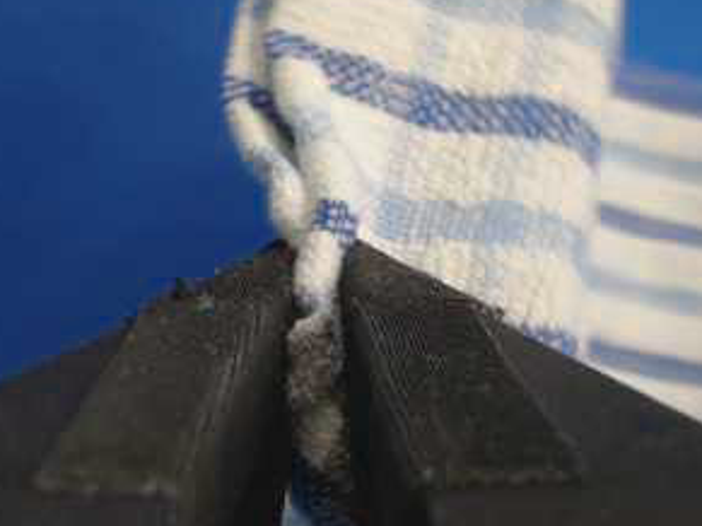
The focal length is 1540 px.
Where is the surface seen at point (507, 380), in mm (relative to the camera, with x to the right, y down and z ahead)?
(11, 8, 105)

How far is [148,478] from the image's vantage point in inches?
3.43

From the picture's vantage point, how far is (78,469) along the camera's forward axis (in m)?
0.09

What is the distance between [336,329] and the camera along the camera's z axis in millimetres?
135

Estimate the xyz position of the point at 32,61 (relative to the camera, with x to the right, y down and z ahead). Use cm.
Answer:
(-6.2, -3.9, 29.7)

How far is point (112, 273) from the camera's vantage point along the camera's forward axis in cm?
28.0

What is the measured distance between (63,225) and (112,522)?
0.675 ft

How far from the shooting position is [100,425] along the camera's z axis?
0.10 m

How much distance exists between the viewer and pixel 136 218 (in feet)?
0.94

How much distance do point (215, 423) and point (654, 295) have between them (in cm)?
19.6

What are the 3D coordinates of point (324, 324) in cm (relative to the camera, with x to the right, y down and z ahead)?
(-0.2, 0.5, 13.3)

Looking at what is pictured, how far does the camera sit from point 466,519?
0.08 meters

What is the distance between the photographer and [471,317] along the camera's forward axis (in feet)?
0.39

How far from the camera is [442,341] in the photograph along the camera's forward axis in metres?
0.11
